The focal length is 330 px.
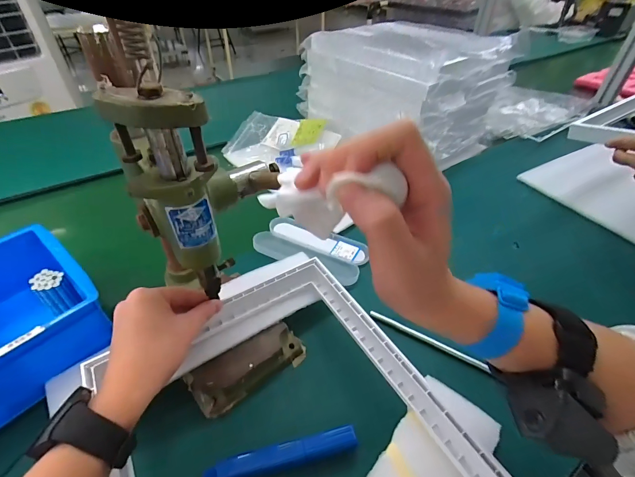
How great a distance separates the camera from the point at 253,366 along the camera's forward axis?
0.363 meters

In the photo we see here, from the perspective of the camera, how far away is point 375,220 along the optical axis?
16.8 centimetres

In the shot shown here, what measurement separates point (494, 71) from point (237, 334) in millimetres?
666

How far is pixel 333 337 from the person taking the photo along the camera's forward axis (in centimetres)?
45.0

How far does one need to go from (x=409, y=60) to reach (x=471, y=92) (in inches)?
5.43

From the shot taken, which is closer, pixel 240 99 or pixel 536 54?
pixel 240 99

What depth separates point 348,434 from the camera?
1.058ft

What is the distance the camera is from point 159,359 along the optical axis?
0.278 metres

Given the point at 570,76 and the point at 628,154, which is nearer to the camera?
the point at 628,154

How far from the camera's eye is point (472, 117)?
2.354 feet

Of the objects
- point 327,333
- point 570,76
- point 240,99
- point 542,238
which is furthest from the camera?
point 570,76

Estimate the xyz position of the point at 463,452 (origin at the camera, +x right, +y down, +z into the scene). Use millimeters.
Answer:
(126, 184, 289)

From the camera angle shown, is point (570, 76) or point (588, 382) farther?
point (570, 76)

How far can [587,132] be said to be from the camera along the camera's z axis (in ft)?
1.825

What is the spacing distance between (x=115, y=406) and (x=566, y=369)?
306mm

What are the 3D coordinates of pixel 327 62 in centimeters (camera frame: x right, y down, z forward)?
(2.1, -36.1, 68.8)

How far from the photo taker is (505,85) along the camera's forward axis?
689mm

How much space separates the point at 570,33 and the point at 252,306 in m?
1.865

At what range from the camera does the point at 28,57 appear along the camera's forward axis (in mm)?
1038

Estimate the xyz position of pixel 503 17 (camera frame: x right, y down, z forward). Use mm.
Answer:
(933, -1106, 1673)

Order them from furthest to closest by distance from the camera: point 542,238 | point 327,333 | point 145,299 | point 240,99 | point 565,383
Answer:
point 240,99, point 542,238, point 327,333, point 145,299, point 565,383

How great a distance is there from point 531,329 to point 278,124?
70.6 centimetres

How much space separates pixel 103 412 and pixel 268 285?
201 millimetres
